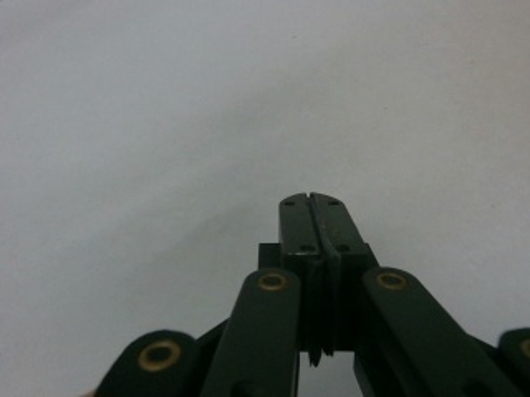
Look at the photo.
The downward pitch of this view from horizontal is 69°.
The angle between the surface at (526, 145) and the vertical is 90°.
